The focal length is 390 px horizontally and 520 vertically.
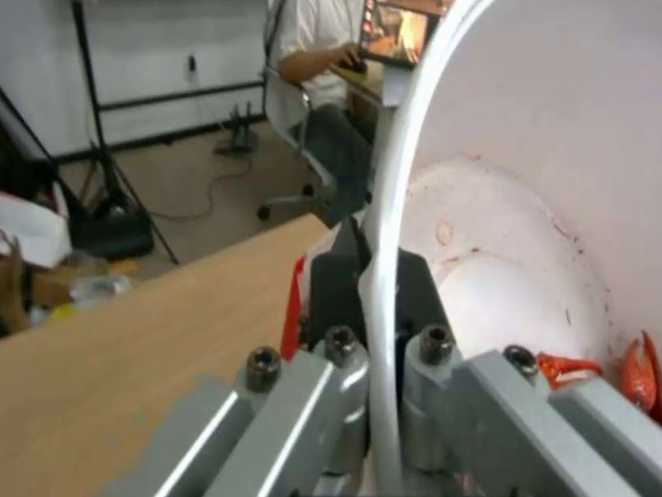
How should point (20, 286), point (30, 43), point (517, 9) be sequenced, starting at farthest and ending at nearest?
point (30, 43) > point (20, 286) > point (517, 9)

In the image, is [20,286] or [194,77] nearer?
[20,286]

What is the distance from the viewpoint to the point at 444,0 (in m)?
1.161

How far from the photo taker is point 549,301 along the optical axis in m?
0.215

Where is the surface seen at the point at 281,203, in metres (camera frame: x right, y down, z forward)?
(-0.304, -0.207, 2.354)

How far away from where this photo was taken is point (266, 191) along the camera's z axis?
2529mm

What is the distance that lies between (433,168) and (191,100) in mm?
2855

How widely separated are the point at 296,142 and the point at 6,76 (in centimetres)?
166.5

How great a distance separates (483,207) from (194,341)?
441 millimetres

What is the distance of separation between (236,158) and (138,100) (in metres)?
0.687

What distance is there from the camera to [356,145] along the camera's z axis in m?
1.699

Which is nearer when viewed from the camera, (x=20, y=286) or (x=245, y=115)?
(x=20, y=286)

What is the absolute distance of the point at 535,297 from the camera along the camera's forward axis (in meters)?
0.214

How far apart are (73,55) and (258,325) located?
2.361 m

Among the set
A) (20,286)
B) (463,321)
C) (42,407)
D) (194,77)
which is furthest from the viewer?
(194,77)

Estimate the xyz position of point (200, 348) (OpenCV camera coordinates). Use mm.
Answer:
(-181, 104, 530)

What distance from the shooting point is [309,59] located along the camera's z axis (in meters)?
1.613

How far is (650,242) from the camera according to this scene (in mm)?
207

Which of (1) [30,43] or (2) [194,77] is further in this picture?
(2) [194,77]

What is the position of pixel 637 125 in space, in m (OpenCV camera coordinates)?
(0.158, -0.048, 0.197)

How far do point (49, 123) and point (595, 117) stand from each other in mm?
2817

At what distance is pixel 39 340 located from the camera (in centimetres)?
51.1

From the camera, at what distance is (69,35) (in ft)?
7.109
